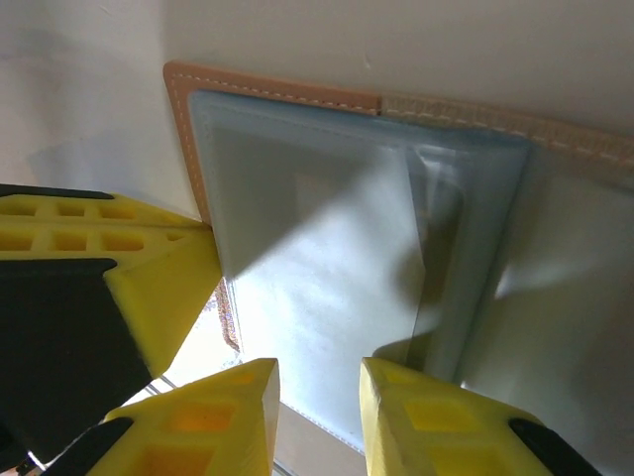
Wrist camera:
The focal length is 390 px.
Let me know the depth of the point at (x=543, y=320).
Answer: I'd estimate 7.0 cm.
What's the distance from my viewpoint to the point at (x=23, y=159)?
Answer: Approximately 19.6 cm.
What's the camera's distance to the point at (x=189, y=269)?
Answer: 10.8 cm or so.
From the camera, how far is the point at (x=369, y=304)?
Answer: 8.6 cm.
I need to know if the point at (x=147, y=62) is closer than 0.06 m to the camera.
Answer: No.
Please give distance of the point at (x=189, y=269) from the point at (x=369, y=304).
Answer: Estimated: 5.2 cm.
